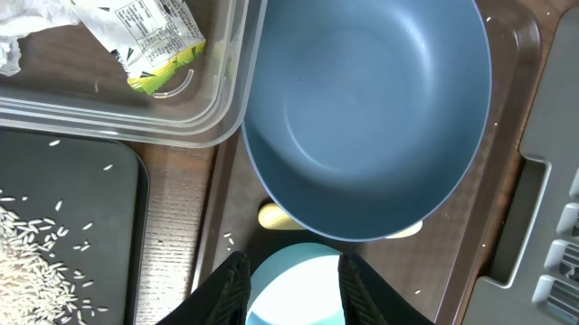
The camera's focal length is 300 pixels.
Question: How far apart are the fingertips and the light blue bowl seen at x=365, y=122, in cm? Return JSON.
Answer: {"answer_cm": 18}

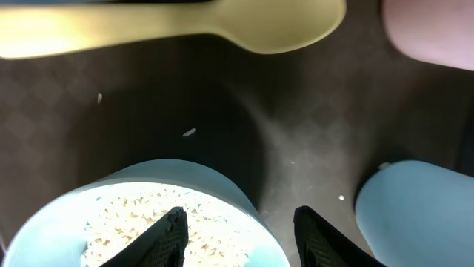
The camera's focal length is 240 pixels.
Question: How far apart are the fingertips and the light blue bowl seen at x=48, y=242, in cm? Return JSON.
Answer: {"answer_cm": 9}

